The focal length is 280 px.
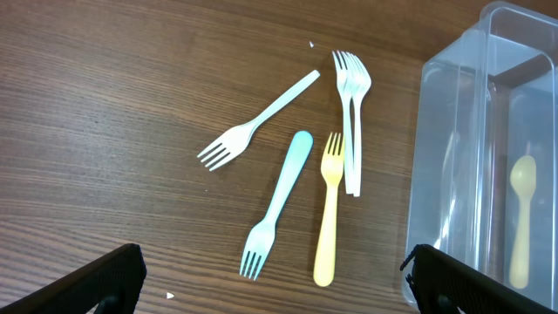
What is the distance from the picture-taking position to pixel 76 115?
266 mm

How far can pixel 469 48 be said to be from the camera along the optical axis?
274 millimetres

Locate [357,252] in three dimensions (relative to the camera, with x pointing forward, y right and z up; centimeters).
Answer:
(30.5, 8.4, -10.3)

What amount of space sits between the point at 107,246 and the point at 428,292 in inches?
10.55

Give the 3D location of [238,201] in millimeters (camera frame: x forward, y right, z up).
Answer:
(287, -42, -45)

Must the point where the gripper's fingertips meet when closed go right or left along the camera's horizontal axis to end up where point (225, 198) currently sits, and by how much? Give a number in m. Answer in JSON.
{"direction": "left", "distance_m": 0.053}

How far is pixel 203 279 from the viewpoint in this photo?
27.0 cm

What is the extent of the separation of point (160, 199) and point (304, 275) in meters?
0.16

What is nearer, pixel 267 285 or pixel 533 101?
pixel 267 285

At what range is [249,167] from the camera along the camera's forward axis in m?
0.29

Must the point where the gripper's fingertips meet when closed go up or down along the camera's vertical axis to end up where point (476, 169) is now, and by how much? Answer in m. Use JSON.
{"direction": "up", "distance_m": 0.023}

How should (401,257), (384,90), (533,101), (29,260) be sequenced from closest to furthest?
(29,260) → (401,257) → (384,90) → (533,101)

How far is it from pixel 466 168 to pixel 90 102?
0.35 meters

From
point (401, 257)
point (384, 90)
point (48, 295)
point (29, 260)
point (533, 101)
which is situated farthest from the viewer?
point (533, 101)

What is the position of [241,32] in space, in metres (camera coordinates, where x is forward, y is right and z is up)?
(0.314, -0.042, 0.139)

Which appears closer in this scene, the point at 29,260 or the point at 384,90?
the point at 29,260

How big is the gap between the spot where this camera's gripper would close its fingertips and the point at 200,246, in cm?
20.0

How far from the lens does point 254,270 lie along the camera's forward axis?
28.0cm

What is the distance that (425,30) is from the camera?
14.48 inches

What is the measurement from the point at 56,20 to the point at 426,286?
0.37 m

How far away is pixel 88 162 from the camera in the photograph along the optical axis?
26.3cm

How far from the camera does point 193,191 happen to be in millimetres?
279

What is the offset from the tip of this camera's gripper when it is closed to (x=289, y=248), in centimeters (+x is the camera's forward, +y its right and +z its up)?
(19.6, 1.2, -5.9)

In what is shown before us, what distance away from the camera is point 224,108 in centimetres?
29.7

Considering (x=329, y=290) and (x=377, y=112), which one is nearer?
(x=329, y=290)

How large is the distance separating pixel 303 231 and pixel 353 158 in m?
0.10

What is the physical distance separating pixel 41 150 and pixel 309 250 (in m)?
0.27
